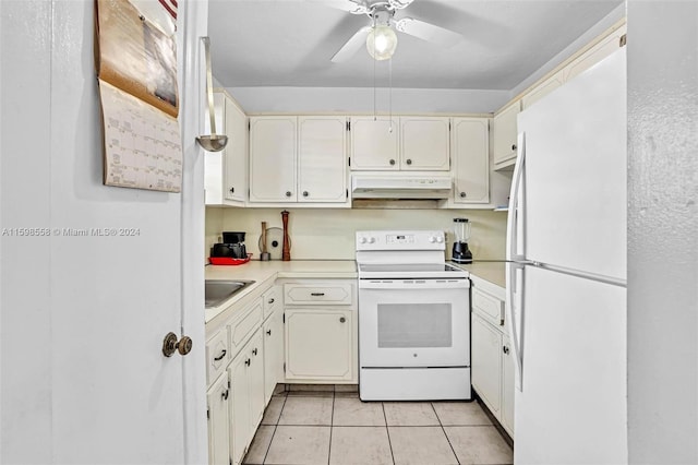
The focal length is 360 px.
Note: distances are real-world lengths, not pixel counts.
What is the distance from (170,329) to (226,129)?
1931 millimetres

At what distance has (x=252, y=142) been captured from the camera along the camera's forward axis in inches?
116

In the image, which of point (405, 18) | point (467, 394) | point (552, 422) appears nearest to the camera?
point (552, 422)

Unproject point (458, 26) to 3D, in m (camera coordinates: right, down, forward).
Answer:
(0.68, -1.27, 2.24)

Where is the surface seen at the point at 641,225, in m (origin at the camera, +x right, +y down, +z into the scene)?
(0.35, -0.01, 0.44)

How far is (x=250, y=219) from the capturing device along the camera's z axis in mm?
3225

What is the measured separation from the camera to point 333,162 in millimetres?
2979

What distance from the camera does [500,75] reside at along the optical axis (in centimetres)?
296

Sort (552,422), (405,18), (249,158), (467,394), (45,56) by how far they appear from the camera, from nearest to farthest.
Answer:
(45,56) → (552,422) → (405,18) → (467,394) → (249,158)

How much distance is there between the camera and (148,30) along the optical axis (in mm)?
672

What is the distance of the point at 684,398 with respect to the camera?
1.23ft

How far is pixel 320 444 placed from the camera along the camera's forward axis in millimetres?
2027

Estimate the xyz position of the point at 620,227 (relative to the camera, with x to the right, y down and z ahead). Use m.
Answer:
(0.67, -0.01, 0.90)

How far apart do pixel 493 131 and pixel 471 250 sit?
102cm

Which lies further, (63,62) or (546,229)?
(546,229)

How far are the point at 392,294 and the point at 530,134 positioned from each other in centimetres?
145

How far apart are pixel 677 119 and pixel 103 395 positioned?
84 centimetres

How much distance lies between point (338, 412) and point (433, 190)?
1760mm

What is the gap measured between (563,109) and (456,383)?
1952 mm

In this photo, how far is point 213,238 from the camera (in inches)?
117

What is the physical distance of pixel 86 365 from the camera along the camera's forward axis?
0.53m

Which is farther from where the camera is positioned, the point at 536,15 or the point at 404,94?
the point at 404,94

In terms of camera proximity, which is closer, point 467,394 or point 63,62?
point 63,62
